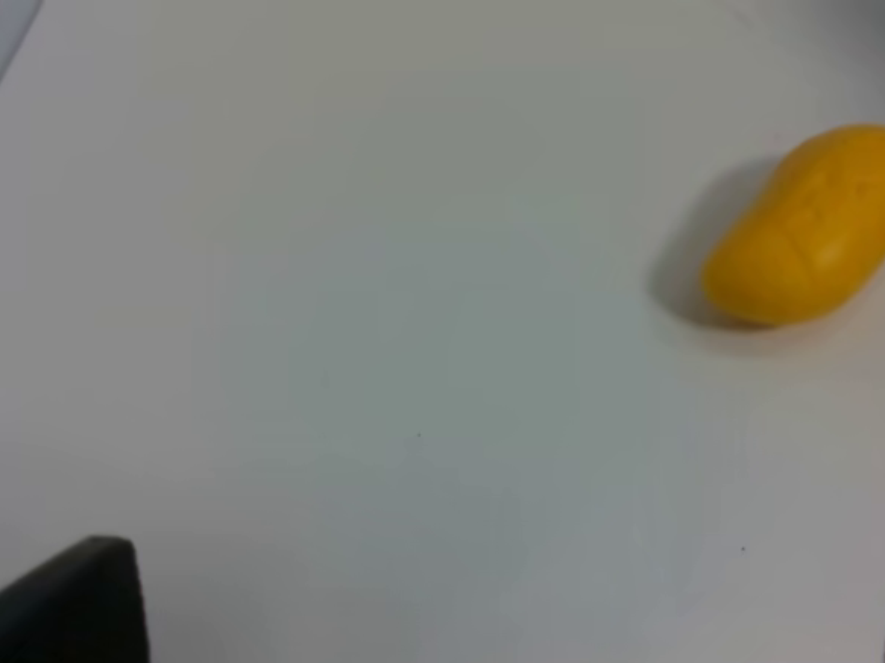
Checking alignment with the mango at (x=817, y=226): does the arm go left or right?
Right
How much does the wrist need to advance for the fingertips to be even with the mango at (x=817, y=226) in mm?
274 mm
